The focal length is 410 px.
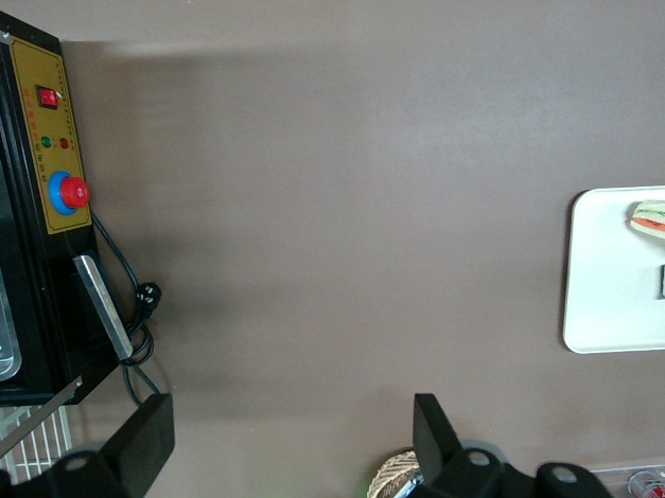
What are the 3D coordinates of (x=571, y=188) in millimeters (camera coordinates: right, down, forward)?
(351, -90, 598)

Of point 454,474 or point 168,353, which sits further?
point 168,353

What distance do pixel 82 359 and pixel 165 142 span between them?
0.310 meters

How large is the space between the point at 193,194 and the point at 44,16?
29.4 cm

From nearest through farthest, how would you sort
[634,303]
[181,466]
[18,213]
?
[18,213]
[634,303]
[181,466]

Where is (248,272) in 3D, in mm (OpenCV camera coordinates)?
(-126, 36, 619)

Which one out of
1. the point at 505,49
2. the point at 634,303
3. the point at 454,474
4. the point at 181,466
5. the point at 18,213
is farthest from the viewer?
the point at 181,466

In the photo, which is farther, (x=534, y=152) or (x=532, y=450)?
(x=532, y=450)

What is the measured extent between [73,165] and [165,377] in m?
0.342

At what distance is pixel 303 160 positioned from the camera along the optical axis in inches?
23.18

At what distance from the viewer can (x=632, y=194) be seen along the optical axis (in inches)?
23.49

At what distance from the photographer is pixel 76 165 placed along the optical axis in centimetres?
55.5

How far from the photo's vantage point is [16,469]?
24.85 inches

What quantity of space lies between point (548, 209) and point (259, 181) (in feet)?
1.402

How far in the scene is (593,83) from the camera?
0.571 m

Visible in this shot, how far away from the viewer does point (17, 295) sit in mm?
465

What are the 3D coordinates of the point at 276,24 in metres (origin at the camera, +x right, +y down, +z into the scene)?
(-0.076, -0.303, 0.556)

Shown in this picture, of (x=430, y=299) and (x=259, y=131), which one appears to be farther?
(x=430, y=299)

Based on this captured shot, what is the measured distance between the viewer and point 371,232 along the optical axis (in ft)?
1.999

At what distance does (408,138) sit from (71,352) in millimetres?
523

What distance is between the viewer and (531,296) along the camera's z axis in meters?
0.633

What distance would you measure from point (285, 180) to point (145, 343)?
33.3 centimetres

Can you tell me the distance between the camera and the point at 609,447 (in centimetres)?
68.9
